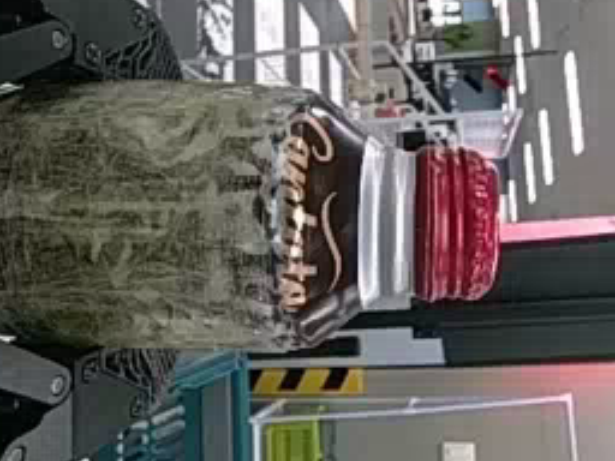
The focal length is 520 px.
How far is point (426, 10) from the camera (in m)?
6.897
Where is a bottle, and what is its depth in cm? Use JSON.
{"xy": [183, 214], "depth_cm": 11.1}
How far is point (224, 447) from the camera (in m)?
0.470
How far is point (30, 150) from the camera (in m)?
0.120
